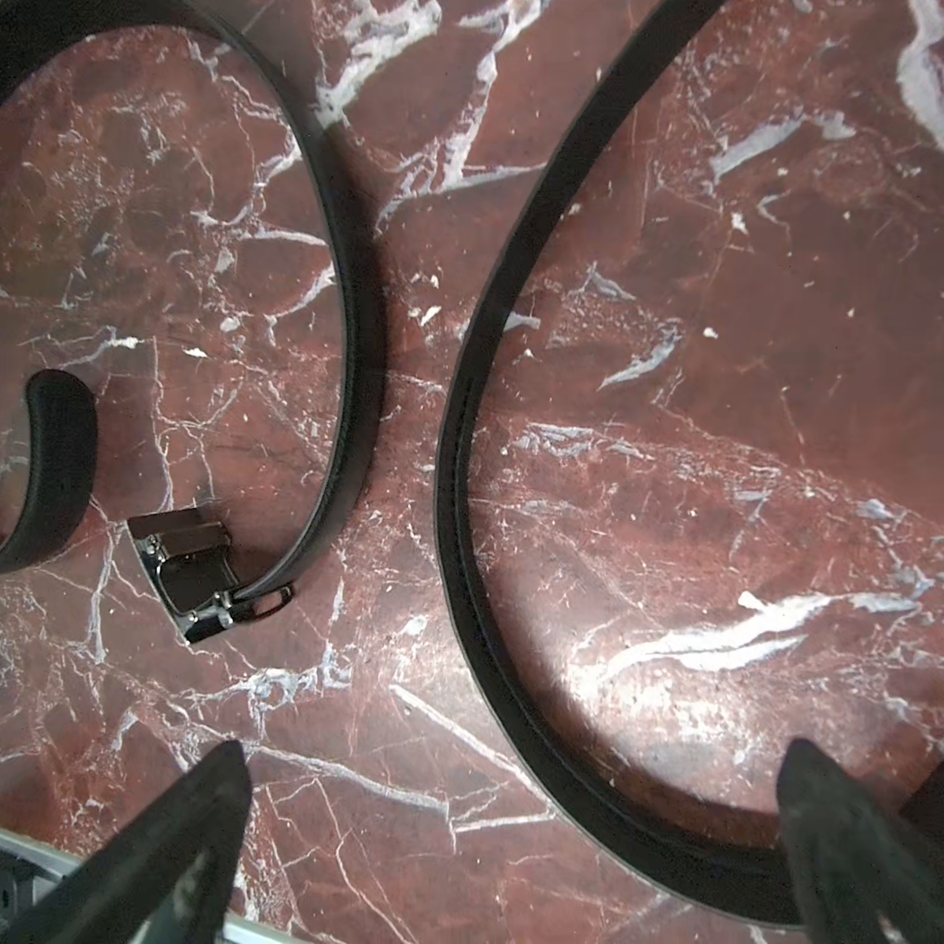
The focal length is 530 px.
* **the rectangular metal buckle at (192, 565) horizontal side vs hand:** left
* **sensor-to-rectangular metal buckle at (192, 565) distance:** 10.8 inches
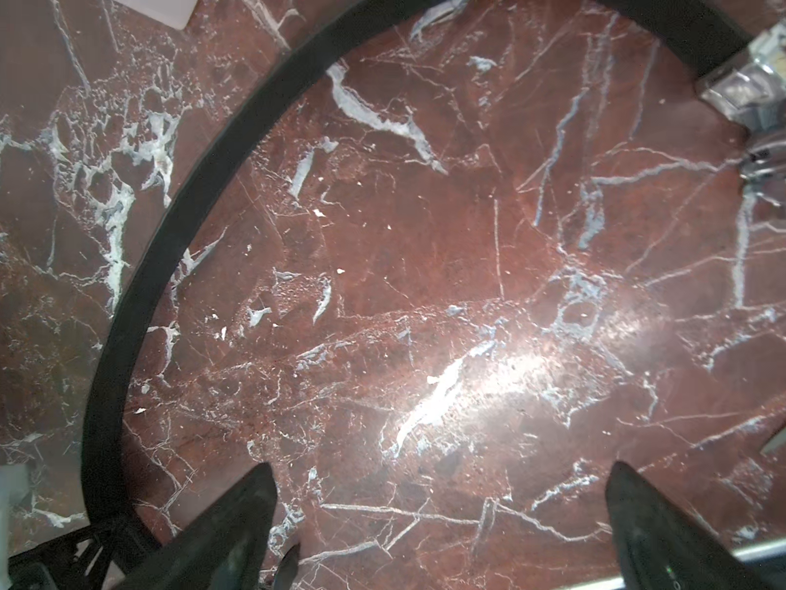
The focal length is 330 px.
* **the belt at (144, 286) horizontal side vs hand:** left
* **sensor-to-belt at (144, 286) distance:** 10.8 inches
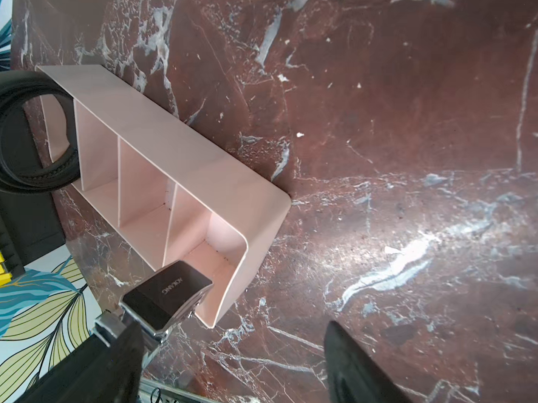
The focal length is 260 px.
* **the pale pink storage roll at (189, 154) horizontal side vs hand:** left
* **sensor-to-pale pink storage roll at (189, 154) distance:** 8.7 inches
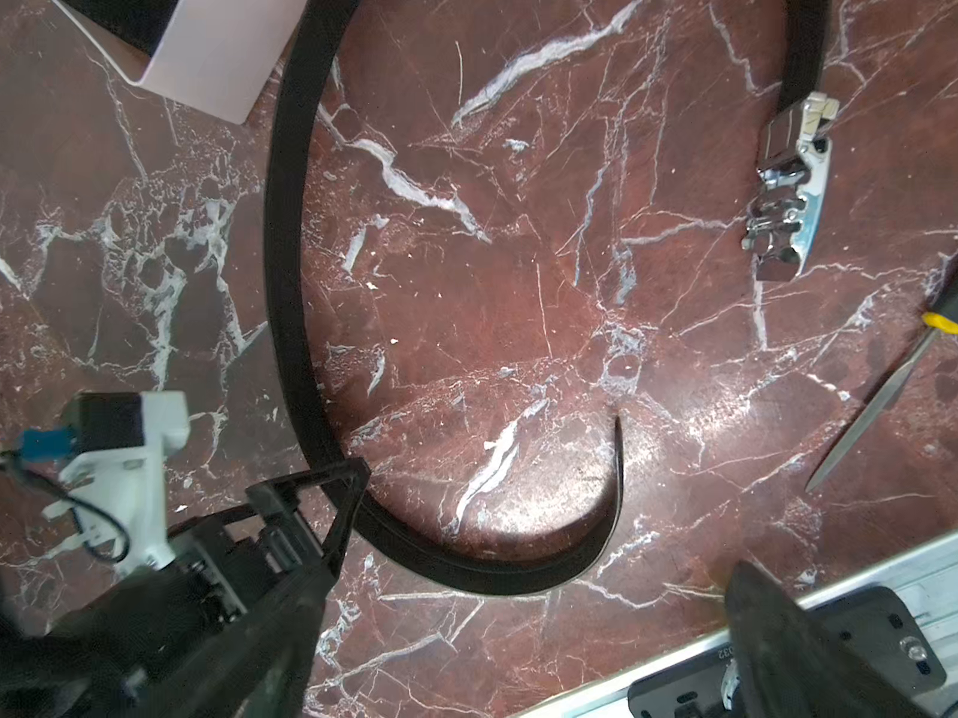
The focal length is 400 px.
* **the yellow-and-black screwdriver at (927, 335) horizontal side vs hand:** right
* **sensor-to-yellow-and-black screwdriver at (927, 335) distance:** 9.4 inches
